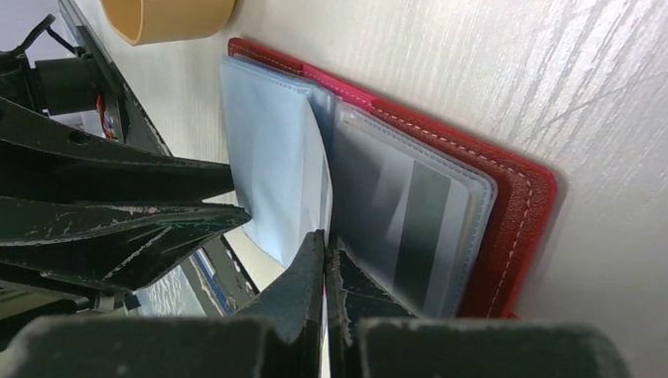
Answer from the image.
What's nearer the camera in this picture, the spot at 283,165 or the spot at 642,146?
spot at 642,146

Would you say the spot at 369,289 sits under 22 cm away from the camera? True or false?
true

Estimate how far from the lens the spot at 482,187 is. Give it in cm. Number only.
10.1

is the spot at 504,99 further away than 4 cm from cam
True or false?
true

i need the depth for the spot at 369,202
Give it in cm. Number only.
13.8

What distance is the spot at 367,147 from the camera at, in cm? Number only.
13.1

